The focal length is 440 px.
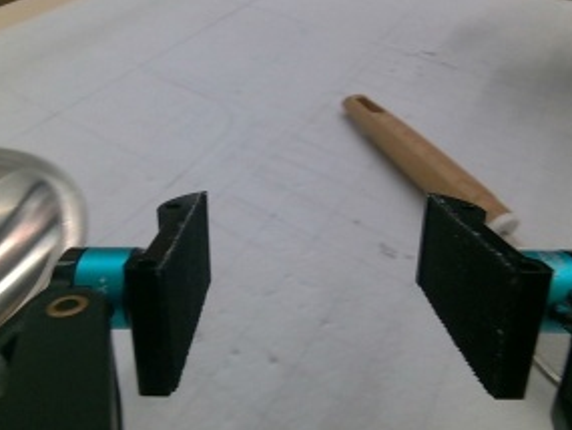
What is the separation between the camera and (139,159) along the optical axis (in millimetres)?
233

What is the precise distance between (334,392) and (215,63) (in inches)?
9.55

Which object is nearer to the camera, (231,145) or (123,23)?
(231,145)

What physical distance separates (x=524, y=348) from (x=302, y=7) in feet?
1.241

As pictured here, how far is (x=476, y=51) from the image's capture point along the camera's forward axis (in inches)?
13.56

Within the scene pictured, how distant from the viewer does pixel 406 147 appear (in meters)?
0.226

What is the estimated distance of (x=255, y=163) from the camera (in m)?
0.236

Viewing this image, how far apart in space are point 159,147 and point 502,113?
218mm

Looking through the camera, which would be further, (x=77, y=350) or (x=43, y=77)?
(x=43, y=77)

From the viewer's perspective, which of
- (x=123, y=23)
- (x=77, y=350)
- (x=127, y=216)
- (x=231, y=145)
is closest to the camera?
(x=77, y=350)

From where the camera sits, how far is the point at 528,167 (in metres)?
0.247

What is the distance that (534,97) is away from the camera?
0.300 m

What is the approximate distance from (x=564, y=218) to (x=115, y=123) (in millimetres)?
250

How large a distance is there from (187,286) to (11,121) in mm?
230

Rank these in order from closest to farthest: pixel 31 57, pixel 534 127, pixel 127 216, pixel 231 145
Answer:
pixel 127 216 < pixel 231 145 < pixel 534 127 < pixel 31 57

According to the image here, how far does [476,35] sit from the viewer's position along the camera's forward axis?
0.364m

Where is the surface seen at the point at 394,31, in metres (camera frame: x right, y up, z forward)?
(0.090, 0.153, 0.361)

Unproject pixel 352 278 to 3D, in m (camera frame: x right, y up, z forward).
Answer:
(0.028, -0.027, 0.188)

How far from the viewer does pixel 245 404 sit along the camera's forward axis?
14.9 centimetres

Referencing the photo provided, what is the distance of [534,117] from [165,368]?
11.42 inches

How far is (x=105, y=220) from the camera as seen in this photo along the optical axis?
202 mm

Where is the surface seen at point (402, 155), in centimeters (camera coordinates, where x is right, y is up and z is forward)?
(6.0, 3.1, 22.7)

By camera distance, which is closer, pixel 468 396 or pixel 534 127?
pixel 468 396
